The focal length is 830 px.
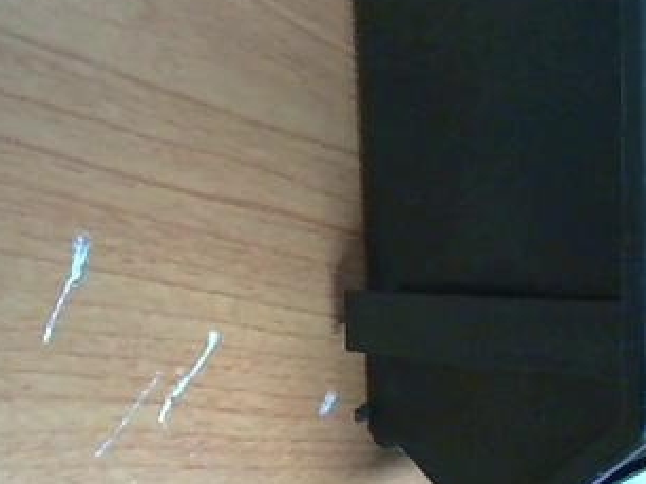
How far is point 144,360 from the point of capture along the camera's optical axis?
0.525 feet

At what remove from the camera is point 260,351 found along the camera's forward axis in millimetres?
178

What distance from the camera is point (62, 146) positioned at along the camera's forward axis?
0.151 m

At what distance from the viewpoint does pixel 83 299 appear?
6.00 inches

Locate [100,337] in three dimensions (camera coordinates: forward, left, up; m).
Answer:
(0.154, 0.039, -0.017)

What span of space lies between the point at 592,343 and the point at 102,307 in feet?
0.288

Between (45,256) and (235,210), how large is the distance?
40 mm

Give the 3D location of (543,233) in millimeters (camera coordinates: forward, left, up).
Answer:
(156, -43, 2)

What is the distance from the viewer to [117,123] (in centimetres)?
15.8

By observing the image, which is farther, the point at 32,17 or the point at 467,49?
the point at 467,49

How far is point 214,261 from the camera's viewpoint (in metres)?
0.171

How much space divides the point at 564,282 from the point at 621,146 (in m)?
0.028

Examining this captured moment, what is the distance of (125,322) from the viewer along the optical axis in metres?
0.158

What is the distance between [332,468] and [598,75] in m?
0.106

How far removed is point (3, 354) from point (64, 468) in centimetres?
2.3

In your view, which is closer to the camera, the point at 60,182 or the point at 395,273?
the point at 60,182

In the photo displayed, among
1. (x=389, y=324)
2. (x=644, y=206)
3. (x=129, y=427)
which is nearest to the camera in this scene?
(x=644, y=206)

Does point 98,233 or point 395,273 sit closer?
point 98,233

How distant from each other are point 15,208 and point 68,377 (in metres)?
0.030

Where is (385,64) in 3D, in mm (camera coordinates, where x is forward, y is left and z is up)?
(191, -15, 40)

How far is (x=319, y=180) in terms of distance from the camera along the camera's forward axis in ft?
0.626

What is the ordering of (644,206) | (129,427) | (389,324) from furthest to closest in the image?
(389,324) > (129,427) > (644,206)

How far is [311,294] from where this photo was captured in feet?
0.619
